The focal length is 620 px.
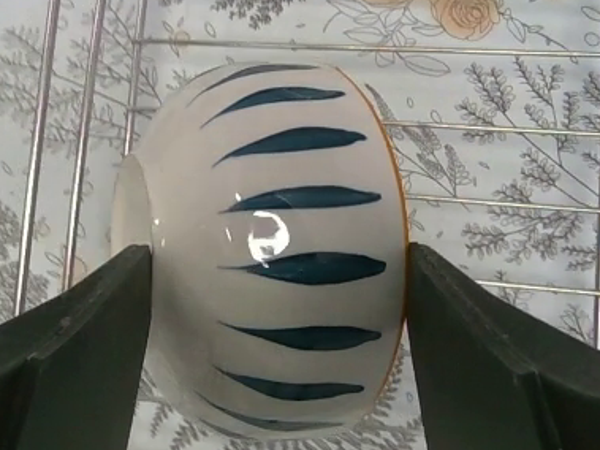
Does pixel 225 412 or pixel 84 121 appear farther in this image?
pixel 84 121

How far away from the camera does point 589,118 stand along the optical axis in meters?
0.264

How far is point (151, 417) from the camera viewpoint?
0.925ft

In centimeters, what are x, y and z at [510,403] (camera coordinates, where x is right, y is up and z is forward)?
(2.7, -2.3, 8.1)

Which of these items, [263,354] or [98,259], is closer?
[263,354]

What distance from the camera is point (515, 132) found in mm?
267

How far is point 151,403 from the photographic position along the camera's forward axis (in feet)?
0.927

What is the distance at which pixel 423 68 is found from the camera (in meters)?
0.273

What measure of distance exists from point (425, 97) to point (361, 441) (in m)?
0.151

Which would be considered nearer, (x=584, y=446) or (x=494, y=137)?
(x=584, y=446)

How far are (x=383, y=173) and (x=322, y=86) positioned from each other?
27 millimetres

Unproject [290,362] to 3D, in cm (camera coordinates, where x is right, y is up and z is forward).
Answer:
(-0.2, -3.0, 14.1)

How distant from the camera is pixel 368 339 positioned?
5.68 inches

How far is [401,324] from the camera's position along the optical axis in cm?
14.8

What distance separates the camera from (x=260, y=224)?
0.447 feet

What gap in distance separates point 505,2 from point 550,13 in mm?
19

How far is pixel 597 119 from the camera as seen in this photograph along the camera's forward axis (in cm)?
26.4

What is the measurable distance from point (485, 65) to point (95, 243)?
7.60 inches

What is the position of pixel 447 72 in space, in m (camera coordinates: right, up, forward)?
(0.065, 0.067, 0.271)

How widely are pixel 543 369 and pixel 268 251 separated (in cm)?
7.0

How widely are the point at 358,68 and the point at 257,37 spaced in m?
0.049

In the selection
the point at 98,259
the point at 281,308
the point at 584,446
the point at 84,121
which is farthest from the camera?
the point at 98,259

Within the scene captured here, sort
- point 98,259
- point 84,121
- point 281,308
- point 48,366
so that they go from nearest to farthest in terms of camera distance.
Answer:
point 48,366 < point 281,308 < point 84,121 < point 98,259
